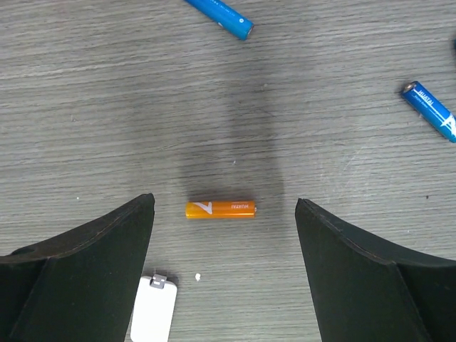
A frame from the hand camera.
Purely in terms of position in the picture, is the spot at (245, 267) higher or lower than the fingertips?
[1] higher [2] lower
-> [2] lower
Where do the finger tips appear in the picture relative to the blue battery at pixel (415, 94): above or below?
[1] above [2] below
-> [2] below
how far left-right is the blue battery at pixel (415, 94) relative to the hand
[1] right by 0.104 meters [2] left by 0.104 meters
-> [1] right by 0.104 meters
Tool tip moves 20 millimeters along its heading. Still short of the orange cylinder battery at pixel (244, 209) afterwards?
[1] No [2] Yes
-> [1] No
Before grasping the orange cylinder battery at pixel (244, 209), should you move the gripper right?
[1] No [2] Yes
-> [2] Yes
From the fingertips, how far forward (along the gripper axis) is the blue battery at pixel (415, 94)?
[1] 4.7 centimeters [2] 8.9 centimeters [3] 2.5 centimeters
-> [1] 4.7 centimeters
